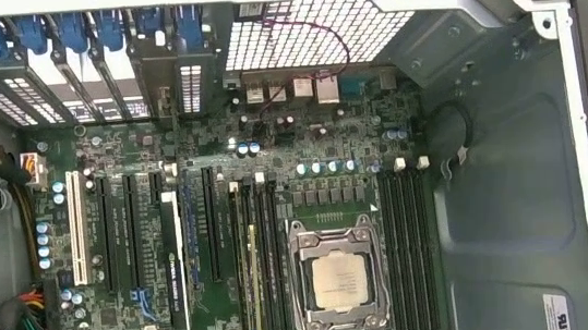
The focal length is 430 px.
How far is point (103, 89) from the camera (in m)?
0.278
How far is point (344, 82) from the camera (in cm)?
34.7
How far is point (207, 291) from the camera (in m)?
0.341
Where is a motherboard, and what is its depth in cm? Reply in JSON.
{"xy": [318, 284], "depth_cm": 34.2}
